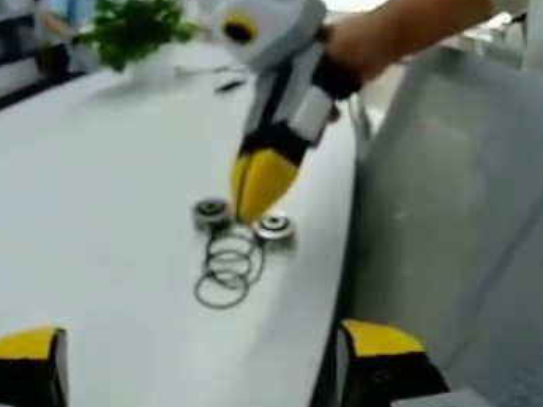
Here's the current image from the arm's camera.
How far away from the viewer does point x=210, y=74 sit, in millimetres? Roughly 1028 mm from the viewpoint.
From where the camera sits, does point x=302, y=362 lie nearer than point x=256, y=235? yes
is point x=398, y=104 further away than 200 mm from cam yes
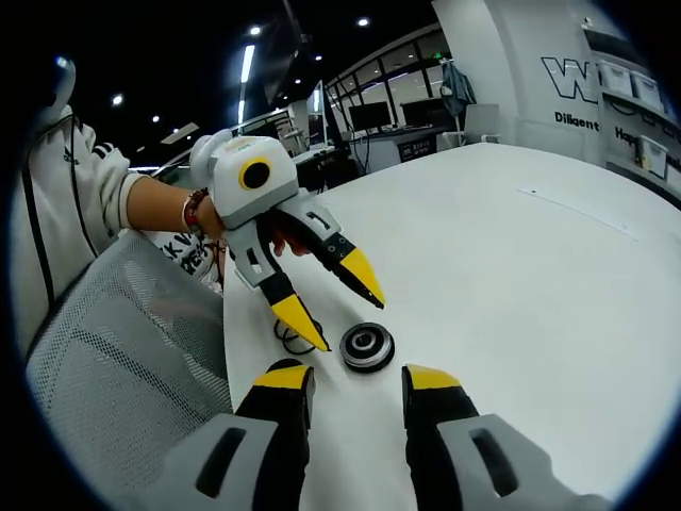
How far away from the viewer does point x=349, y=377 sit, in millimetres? Roughly 165 mm from the viewpoint.
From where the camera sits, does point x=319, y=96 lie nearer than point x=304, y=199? no
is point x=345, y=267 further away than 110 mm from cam yes
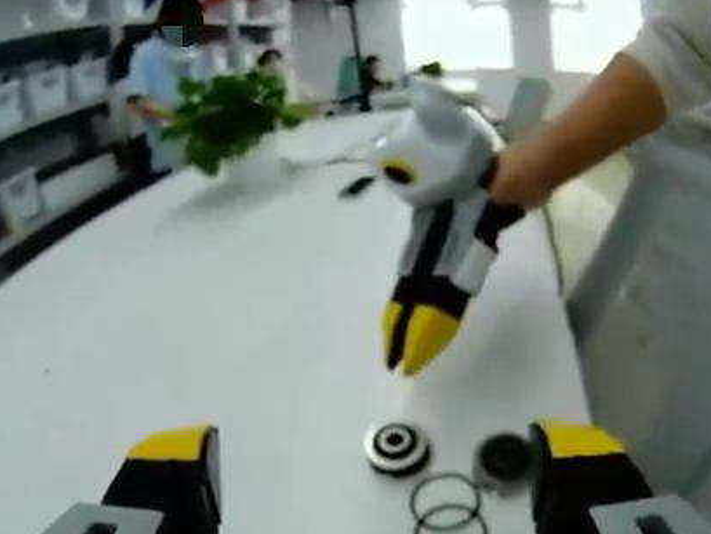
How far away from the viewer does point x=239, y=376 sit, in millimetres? Roughly 321 mm from the viewpoint.
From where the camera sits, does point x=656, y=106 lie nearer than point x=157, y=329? yes
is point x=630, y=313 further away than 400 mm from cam no
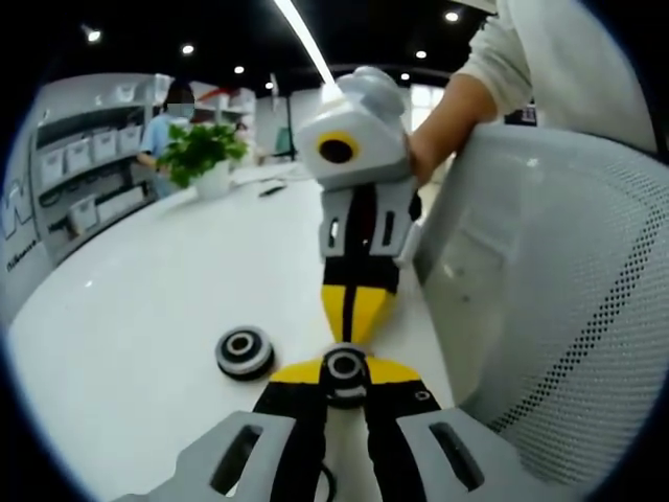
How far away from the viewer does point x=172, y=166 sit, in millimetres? Roughly 562 mm from the viewpoint.
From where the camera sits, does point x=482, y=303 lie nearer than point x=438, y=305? yes
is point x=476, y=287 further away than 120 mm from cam yes
